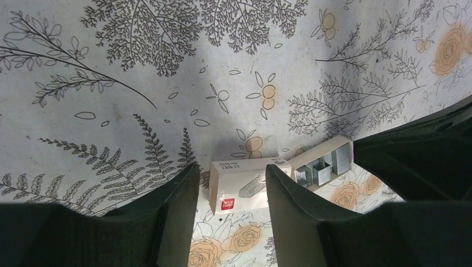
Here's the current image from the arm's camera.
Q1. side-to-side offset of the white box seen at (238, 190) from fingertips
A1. Estimate: 0.003 m right.

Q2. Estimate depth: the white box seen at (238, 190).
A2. About 0.152 m.

